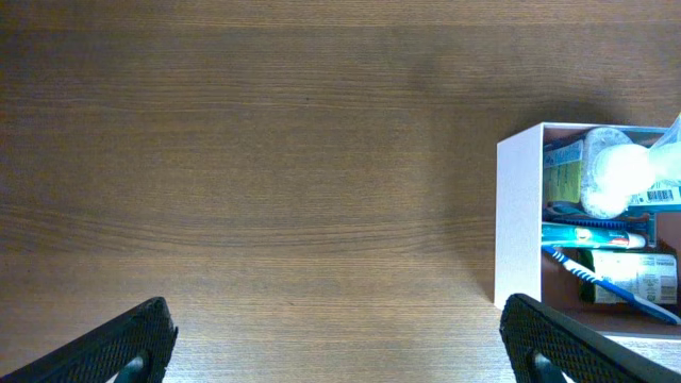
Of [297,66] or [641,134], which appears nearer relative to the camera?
[641,134]

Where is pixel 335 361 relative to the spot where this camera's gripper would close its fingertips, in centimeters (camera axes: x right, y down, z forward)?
(-0.8, 16.0, 29.9)

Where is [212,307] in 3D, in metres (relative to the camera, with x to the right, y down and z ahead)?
(-0.153, 0.135, 0.402)

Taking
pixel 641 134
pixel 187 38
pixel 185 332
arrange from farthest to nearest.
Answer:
1. pixel 187 38
2. pixel 185 332
3. pixel 641 134

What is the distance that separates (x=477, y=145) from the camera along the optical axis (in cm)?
40.9

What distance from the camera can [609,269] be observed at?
1.219 feet

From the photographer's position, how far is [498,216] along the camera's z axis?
0.396 m

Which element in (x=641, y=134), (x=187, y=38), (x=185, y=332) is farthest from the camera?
(x=187, y=38)

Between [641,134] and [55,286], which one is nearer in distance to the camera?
[641,134]

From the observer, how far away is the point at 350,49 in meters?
0.422

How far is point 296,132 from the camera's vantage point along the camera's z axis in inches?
16.35

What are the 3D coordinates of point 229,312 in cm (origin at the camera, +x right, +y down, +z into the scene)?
(-13.3, 14.0, 40.1)

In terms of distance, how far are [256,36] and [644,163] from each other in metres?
0.416

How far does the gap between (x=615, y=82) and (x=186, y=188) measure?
1.744 ft

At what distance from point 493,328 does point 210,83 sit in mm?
444

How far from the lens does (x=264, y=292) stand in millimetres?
402

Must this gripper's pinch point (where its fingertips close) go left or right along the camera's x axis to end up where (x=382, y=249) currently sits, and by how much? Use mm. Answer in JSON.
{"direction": "right", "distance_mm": 46}

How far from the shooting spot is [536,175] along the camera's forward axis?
0.316 metres

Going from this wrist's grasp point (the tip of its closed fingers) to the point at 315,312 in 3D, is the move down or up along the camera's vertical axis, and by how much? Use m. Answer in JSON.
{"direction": "down", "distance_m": 0.105}

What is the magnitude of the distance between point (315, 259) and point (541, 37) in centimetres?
38.2

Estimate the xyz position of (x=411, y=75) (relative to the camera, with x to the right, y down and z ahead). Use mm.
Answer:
(82, -142, 418)

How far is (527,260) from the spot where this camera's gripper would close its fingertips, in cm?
29.2

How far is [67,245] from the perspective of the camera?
1.349 feet

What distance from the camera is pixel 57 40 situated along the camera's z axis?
1.419 ft

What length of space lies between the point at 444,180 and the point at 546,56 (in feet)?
0.649

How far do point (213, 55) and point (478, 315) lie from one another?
1.456 feet
